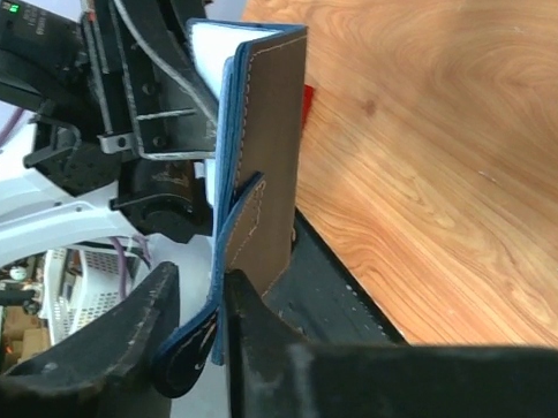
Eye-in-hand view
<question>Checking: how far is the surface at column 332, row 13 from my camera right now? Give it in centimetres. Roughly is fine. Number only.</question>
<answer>49</answer>
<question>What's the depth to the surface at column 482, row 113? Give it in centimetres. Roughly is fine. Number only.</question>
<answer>32</answer>
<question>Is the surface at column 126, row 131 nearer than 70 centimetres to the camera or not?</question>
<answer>Yes.</answer>
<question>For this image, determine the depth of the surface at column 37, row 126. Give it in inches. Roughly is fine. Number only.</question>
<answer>15</answer>
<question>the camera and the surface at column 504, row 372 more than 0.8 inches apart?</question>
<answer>Yes.</answer>
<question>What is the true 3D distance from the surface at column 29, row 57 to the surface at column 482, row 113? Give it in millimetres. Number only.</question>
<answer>292</answer>
